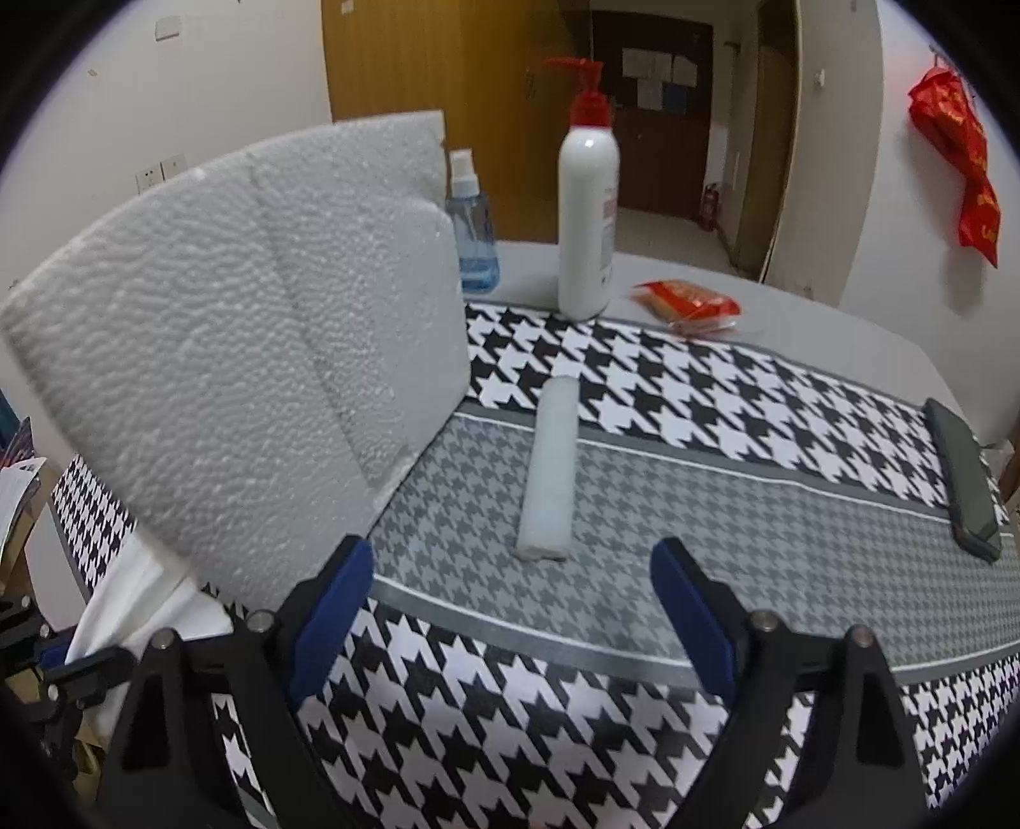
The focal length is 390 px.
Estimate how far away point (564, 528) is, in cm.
16.0
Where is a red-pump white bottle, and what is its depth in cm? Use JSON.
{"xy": [590, 154], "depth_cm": 20.0}
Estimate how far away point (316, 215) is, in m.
0.088
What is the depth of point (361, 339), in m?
0.125
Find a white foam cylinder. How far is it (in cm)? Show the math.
Pixel: (547, 513)
Edge pixels: (529, 465), (574, 472)
Span in pixels = √((574 − 529)² + (472 − 465)²) = 46 px
True span ≈ 2.1 cm
Depth = focal length × true span / span in pixels = 390 × 2.1 / 46 = 17.8 cm
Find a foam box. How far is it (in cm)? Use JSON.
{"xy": [249, 346], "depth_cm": 8.4}
